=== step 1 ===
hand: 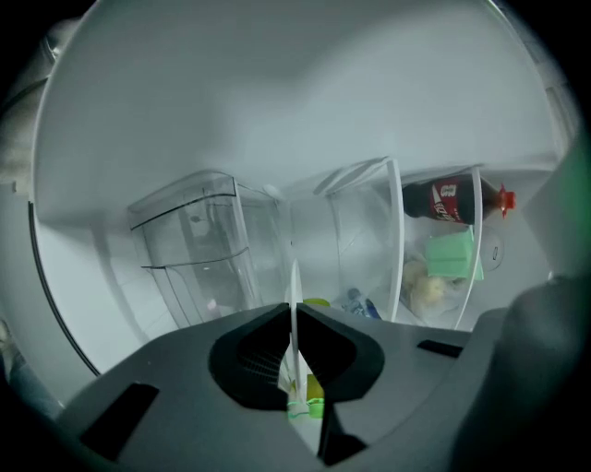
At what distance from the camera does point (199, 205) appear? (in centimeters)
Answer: 10.3 cm.
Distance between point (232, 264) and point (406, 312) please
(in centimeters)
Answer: 51.2 cm.
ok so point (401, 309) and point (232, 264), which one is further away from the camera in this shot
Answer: Point (401, 309).
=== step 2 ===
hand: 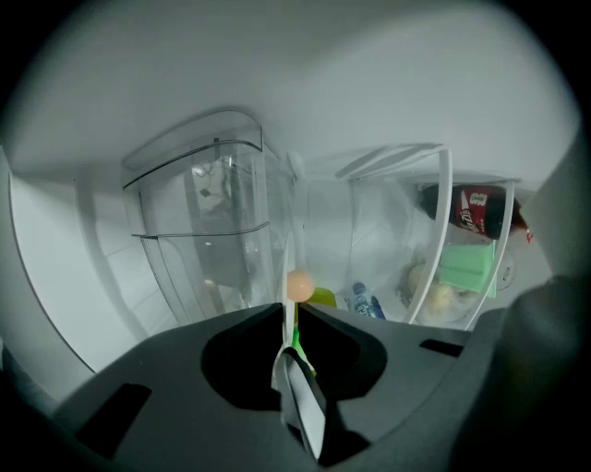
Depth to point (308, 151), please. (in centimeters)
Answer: 14.7 cm.
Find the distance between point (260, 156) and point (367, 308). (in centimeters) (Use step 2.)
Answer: 39.6 cm.
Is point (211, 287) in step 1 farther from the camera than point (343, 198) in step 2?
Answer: No.
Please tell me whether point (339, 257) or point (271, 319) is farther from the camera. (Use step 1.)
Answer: Point (339, 257).
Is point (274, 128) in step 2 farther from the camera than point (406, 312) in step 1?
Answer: No.
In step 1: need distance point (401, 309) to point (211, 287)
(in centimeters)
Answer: 52.3 cm.
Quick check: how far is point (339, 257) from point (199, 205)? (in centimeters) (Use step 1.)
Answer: 41.3 cm.
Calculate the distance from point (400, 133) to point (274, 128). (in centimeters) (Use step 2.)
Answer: 10.2 cm.
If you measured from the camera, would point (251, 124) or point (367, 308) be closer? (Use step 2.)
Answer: Point (251, 124).
